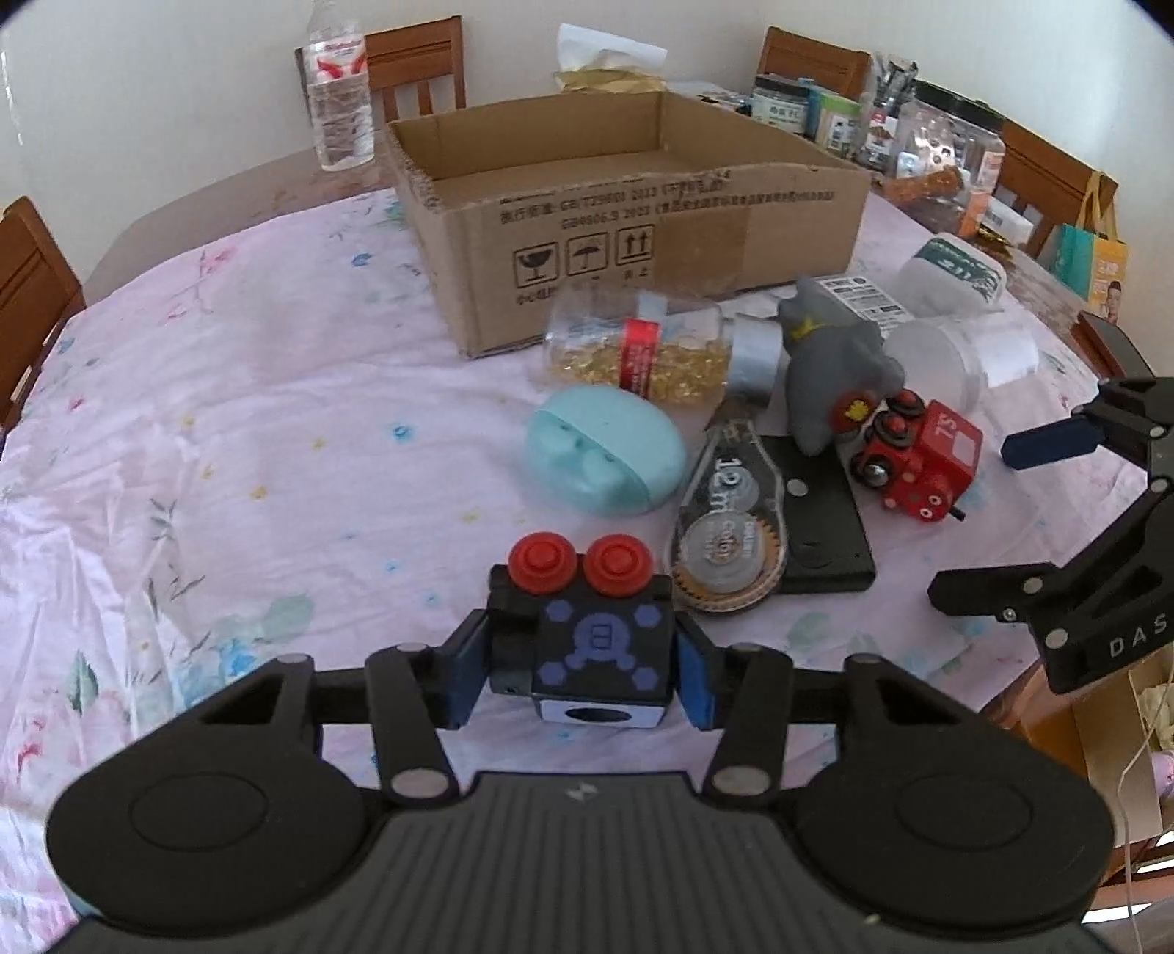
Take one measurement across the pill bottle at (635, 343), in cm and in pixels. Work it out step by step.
Physical span: about 8.9 cm
Edge pixels: (549, 327), (777, 371)
Span in the image = sqrt((777 - 549)^2 + (371 - 327)^2) = 232 px
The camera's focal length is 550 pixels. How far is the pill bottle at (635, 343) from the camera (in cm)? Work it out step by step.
Distance from the camera = focal length * physical span / span in the image = 550 * 8.9 / 232 = 21.1 cm
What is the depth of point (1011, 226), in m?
0.367
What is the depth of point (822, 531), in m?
0.178
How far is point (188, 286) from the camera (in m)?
0.308
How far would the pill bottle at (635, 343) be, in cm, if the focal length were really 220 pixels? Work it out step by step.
Distance from the camera = focal length * physical span / span in the image = 220 * 8.9 / 232 = 8.4 cm
